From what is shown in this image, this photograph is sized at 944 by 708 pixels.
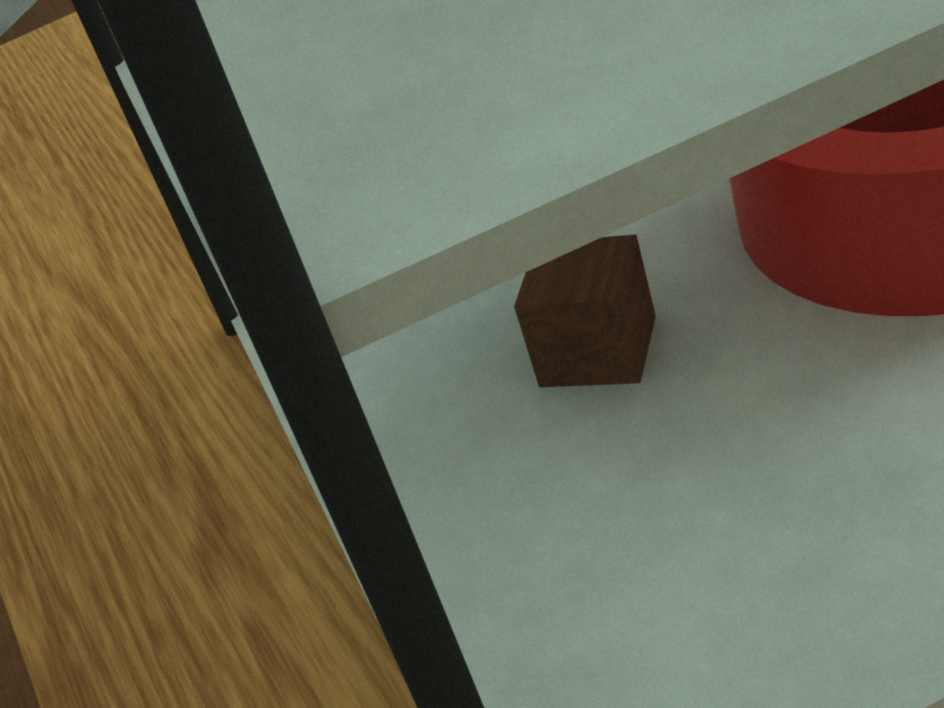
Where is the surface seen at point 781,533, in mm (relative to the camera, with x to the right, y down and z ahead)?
(76, 44, 365)

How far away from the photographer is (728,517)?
0.374 metres

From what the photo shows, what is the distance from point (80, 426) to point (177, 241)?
0.547 feet

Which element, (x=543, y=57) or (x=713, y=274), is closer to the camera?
(x=543, y=57)

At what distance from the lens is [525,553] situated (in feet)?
1.255

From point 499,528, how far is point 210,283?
1.388 feet

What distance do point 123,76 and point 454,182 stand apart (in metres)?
0.502

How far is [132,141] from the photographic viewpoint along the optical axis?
3.360 feet

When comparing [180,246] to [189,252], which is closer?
[189,252]

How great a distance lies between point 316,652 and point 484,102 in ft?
1.313

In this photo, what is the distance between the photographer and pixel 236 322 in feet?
2.602

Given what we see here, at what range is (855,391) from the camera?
15.63 inches

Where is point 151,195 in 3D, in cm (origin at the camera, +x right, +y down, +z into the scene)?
(-20.7, -10.2, 95.4)

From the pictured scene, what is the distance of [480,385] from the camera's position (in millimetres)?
442

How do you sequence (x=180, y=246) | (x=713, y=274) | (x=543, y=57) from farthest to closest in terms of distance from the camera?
1. (x=180, y=246)
2. (x=713, y=274)
3. (x=543, y=57)

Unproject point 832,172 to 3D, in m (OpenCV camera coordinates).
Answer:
(0.096, -0.048, 0.394)

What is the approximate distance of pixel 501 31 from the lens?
0.866ft

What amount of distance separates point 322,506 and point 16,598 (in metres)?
0.151

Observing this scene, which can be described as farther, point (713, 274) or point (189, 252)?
point (189, 252)

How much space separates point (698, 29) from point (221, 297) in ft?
1.866

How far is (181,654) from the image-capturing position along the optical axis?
624mm

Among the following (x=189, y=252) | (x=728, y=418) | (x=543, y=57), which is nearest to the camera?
(x=543, y=57)

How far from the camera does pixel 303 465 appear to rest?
2.246 feet
